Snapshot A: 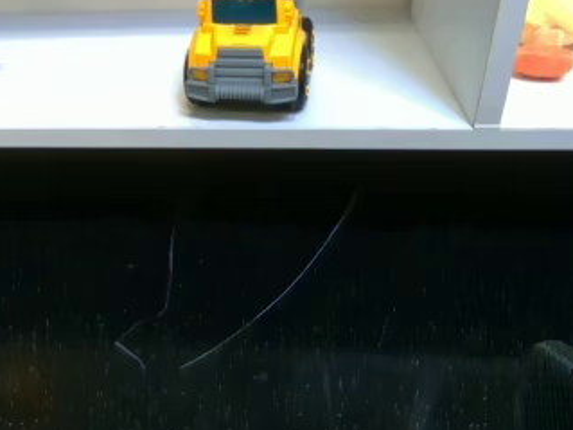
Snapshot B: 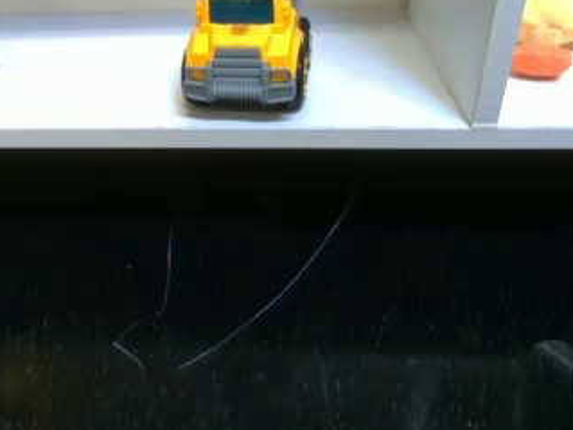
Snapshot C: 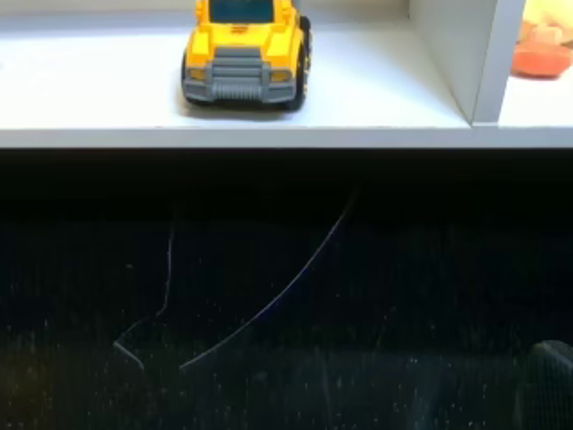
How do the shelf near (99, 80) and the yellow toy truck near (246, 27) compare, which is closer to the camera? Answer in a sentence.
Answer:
For the shelf near (99, 80) versus the yellow toy truck near (246, 27), closer to the camera is the yellow toy truck.
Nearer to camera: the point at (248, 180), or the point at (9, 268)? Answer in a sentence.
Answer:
Comparing the point at (248, 180) and the point at (9, 268), the smaller distance from the camera belongs to the point at (9, 268).
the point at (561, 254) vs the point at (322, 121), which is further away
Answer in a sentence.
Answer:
Out of the point at (561, 254) and the point at (322, 121), the one further from the camera is the point at (561, 254).
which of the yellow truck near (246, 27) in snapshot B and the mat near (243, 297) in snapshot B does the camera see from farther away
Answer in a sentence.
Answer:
Comparing how far the yellow truck near (246, 27) in snapshot B and the mat near (243, 297) in snapshot B are from the camera, the farther is the mat.
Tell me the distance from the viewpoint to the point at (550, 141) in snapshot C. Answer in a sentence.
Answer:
Measured from the camera, the point at (550, 141) in snapshot C is 11.9 inches away.
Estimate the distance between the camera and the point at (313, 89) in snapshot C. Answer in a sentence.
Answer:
Along the camera's viewing axis, the point at (313, 89) in snapshot C is 13.1 inches out.
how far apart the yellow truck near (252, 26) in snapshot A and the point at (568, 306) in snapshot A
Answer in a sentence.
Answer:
The distance from the yellow truck near (252, 26) in snapshot A to the point at (568, 306) in snapshot A is 8.7 inches.
